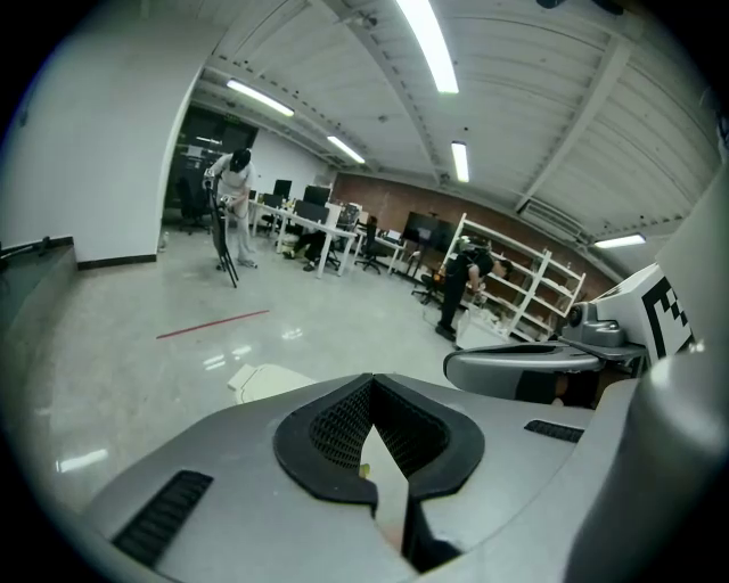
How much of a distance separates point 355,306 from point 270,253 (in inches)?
74.69

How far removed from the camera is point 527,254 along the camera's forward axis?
3045 millimetres

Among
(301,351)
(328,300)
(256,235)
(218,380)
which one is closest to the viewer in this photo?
(218,380)

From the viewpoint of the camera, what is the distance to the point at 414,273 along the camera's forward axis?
4.326 m

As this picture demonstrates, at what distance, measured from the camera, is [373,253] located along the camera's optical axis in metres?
3.641

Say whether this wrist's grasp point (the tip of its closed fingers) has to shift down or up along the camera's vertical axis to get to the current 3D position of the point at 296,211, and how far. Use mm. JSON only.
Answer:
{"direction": "up", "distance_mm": 1332}

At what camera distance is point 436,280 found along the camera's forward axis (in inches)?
116.74

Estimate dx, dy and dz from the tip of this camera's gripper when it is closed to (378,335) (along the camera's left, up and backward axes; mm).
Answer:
(-95, -380, -1562)

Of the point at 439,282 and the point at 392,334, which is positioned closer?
the point at 392,334

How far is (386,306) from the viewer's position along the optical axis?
2.386 meters

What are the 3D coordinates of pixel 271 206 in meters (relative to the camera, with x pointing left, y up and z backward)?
(1.823, 1.609, -2.815)

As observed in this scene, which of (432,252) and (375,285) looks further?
(432,252)

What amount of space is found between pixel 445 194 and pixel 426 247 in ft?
5.266

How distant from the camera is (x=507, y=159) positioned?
189.7cm

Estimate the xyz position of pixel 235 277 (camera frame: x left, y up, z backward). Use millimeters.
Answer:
(1495, 162, -1655)

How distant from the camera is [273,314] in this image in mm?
1374

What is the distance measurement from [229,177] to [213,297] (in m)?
1.225

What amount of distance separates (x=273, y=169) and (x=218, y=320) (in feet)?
15.478

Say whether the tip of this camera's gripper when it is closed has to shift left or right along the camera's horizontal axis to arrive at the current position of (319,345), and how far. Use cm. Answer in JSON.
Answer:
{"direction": "left", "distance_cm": 37.9}

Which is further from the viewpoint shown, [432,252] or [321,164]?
[321,164]

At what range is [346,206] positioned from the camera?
2276 millimetres

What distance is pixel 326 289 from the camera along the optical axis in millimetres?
2203

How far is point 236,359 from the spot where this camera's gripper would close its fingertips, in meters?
1.153

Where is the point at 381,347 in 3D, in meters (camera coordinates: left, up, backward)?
(-0.113, -0.502, -1.489)

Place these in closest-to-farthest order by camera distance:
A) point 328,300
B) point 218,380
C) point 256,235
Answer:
point 218,380 < point 328,300 < point 256,235

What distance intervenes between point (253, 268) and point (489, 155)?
4.014 m

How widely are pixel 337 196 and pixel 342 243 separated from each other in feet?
11.206
